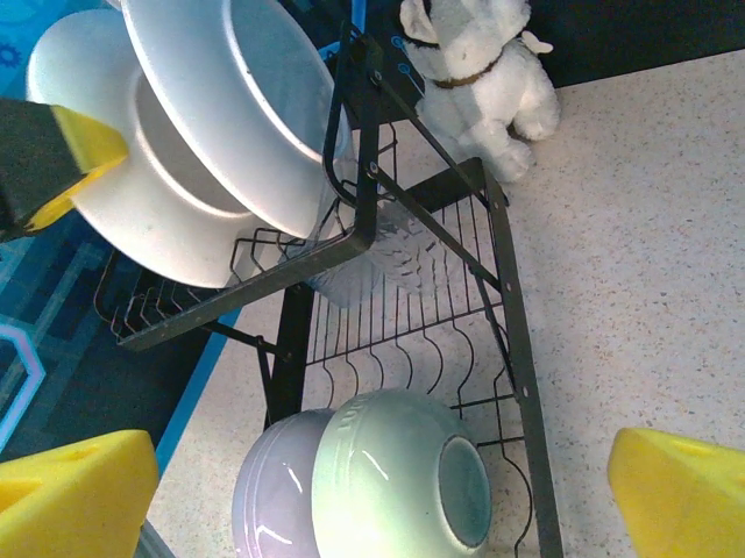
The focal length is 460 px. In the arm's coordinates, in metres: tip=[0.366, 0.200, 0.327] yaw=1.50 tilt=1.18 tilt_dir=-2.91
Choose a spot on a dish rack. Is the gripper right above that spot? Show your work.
Dish rack: at (363, 174)
Spot straight below the gripper: (666, 556)
Error right in the image ≈ -0.056 m
Error up in the image ≈ 0.181 m
Image right, in the arm's axes = (cos(yaw), sin(yaw)) = (cos(1.50), sin(1.50)) = (0.071, 0.997)
Image up, in the arm's axes = (-sin(yaw), cos(yaw)) = (-0.997, 0.071)
Move = error right × image right + error up × image up = -0.056 × (0.071, 0.997) + 0.181 × (-0.997, 0.071) = (-0.184, -0.043) m
New position = tip + move = (0.366, 0.200) + (-0.184, -0.043) = (0.182, 0.157) m
Distance to move = √((-0.184)² + (-0.043)²) = 0.189 m
Lined up (within 0.02 m)? 0.189 ≥ 0.02, so no
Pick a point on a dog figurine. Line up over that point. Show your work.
Dog figurine: at (477, 64)
Spot straight below the gripper: (666, 556)
Error right in the image ≈ -0.002 m
Error up in the image ≈ 0.395 m
Image right, in the arm's axes = (cos(yaw), sin(yaw)) = (cos(1.50), sin(1.50)) = (0.071, 0.997)
Image up, in the arm's axes = (-sin(yaw), cos(yaw)) = (-0.997, 0.071)
Move = error right × image right + error up × image up = -0.002 × (0.071, 0.997) + 0.395 × (-0.997, 0.071) = (-0.394, 0.026) m
New position = tip + move = (0.366, 0.200) + (-0.394, 0.026) = (-0.028, 0.226) m
Distance to move = √((-0.394)² + 0.026²) = 0.395 m
Lined up before the move (within 0.02 m)? 0.395 ≥ 0.02, so no
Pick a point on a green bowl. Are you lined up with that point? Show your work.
Green bowl: at (408, 477)
Spot straight below the gripper: (666, 556)
Error right in the image ≈ -0.104 m
Error up in the image ≈ 0.039 m
Image right, in the arm's axes = (cos(yaw), sin(yaw)) = (cos(1.50), sin(1.50)) = (0.071, 0.997)
Image up, in the arm's axes = (-sin(yaw), cos(yaw)) = (-0.997, 0.071)
Move = error right × image right + error up × image up = -0.104 × (0.071, 0.997) + 0.039 × (-0.997, 0.071) = (-0.046, -0.101) m
New position = tip + move = (0.366, 0.200) + (-0.046, -0.101) = (0.320, 0.099) m
Distance to move = √((-0.046)² + (-0.101)²) = 0.111 m
Lined up (within 0.02 m)? 0.111 ≥ 0.02, so no
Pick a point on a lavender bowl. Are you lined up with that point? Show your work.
Lavender bowl: at (274, 494)
Spot straight below the gripper: (666, 556)
Error right in the image ≈ -0.205 m
Error up in the image ≈ 0.039 m
Image right, in the arm's axes = (cos(yaw), sin(yaw)) = (cos(1.50), sin(1.50)) = (0.071, 0.997)
Image up, in the arm's axes = (-sin(yaw), cos(yaw)) = (-0.997, 0.071)
Move = error right × image right + error up × image up = -0.205 × (0.071, 0.997) + 0.039 × (-0.997, 0.071) = (-0.053, -0.202) m
New position = tip + move = (0.366, 0.200) + (-0.053, -0.202) = (0.313, -0.002) m
Distance to move = √((-0.053)² + (-0.202)²) = 0.209 m
Lined up (within 0.02 m)? 0.209 ≥ 0.02, so no
